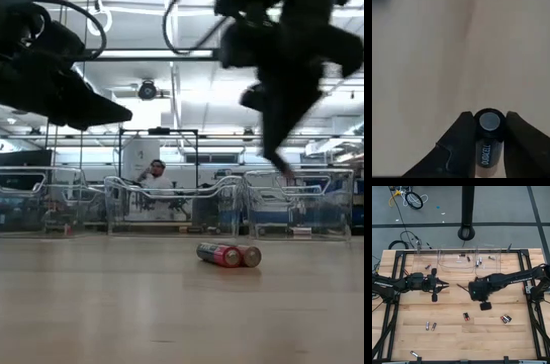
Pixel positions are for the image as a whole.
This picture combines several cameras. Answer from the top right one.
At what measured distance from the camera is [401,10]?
19.6cm

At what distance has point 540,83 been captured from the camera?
0.680 ft

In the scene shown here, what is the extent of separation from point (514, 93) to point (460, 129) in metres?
0.13

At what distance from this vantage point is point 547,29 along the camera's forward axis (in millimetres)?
201

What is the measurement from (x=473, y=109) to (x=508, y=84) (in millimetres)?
35

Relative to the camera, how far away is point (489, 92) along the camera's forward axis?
207 mm

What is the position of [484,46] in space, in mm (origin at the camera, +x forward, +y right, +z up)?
(202, 18, 34)

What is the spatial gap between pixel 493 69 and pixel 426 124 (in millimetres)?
70

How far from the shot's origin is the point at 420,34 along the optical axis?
199 mm

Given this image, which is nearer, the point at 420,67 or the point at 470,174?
the point at 470,174

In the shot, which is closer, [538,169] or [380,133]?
[538,169]

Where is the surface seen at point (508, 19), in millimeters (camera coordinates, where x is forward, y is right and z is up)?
(199, 38, 55)

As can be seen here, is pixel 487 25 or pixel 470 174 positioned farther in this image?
pixel 487 25

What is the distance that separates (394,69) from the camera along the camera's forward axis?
0.662 feet

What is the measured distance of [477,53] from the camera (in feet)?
0.66

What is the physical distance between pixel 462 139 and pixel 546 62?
149 mm

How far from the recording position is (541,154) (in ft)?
0.23
